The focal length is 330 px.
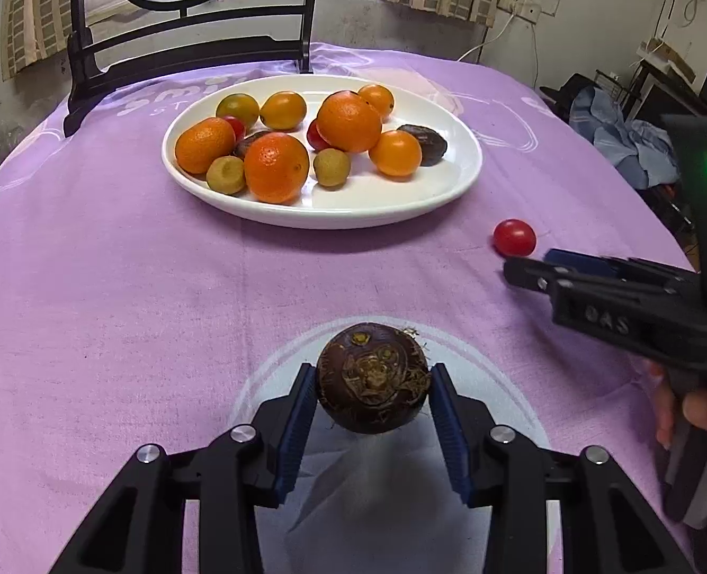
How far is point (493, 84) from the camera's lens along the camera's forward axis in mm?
443

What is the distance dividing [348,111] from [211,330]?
0.15m

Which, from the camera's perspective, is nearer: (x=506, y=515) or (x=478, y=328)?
(x=506, y=515)

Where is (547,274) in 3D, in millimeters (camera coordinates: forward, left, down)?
(152, -103, -7)

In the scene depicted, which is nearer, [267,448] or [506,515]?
[506,515]

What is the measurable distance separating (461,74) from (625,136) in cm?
78.8

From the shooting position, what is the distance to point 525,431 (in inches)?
5.32

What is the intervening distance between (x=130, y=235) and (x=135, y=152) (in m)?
0.12

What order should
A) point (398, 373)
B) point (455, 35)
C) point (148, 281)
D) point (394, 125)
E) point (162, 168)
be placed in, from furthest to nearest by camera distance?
1. point (455, 35)
2. point (394, 125)
3. point (162, 168)
4. point (148, 281)
5. point (398, 373)

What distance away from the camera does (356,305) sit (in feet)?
0.56

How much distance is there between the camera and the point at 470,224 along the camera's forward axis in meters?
0.22

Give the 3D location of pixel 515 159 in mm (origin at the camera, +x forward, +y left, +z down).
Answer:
(292, -167, -135)

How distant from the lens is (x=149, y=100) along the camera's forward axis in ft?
1.00

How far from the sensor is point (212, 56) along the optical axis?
1.090 feet

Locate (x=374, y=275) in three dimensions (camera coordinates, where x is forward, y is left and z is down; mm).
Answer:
(183, -12, -6)

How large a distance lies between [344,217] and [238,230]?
7.4cm

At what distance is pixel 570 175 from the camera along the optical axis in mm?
298

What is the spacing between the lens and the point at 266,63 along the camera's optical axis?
0.38m

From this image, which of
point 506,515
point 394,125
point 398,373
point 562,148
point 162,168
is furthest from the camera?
point 562,148

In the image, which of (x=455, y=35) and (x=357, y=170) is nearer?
(x=357, y=170)

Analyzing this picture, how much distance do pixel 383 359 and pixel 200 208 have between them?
16.7cm

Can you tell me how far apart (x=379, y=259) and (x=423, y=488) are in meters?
0.13

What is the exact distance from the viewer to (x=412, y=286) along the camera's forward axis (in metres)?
0.18
